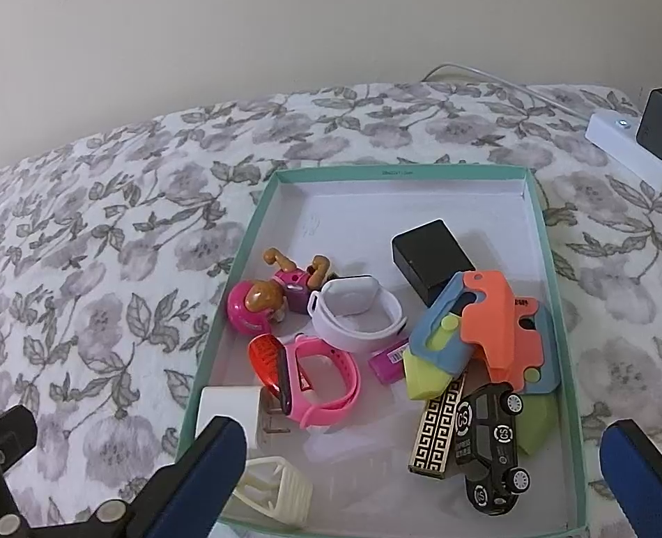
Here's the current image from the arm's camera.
(1) How much further from the camera does the spot at pixel 639,369 appear to be than the spot at pixel 611,524?
Solution: approximately 57 mm
(2) Which is closer: the spot at pixel 164,228, the spot at pixel 249,90?
Solution: the spot at pixel 164,228
(3) What's the as-the-crow-flies distance from the spot at pixel 77,122 to the spot at pixel 611,524?
Solution: approximately 935 mm
(4) Please give distance of the spot at pixel 164,228 from the spot at pixel 639,369.
Solution: approximately 446 mm
